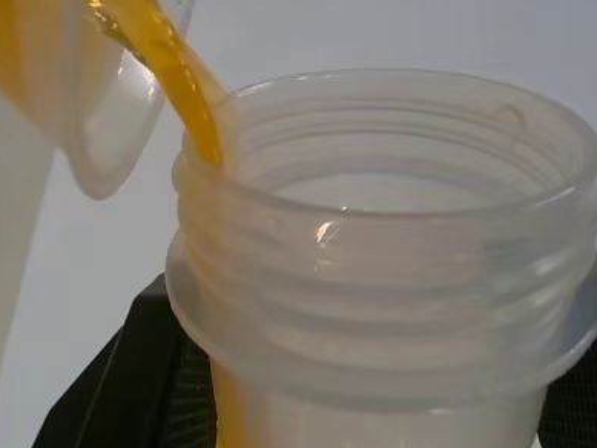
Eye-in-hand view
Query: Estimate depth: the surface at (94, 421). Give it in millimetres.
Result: 64 millimetres or so.
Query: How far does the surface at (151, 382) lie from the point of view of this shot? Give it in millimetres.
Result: The camera is 65 millimetres from the surface at (151, 382).
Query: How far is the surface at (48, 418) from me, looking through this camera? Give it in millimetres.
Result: 66 millimetres, roughly.
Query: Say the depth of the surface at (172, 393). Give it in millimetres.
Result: It's about 64 millimetres away.
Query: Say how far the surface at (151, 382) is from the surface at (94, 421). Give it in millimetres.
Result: I get 7 millimetres.
